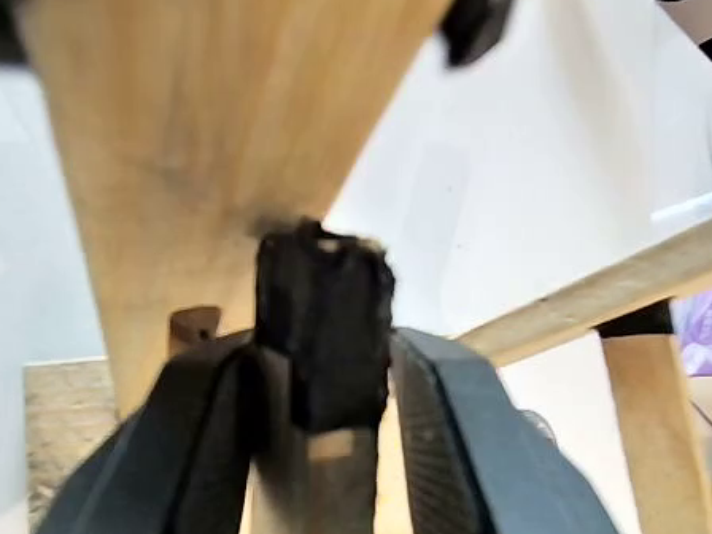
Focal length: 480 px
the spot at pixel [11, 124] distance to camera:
8 inches
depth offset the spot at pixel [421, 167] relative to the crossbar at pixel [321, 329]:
10 inches
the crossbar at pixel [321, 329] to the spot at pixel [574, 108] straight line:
18 inches
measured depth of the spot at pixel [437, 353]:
3 inches
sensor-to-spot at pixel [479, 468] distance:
2 inches
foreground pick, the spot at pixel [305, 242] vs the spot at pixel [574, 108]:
the spot at pixel [305, 242]
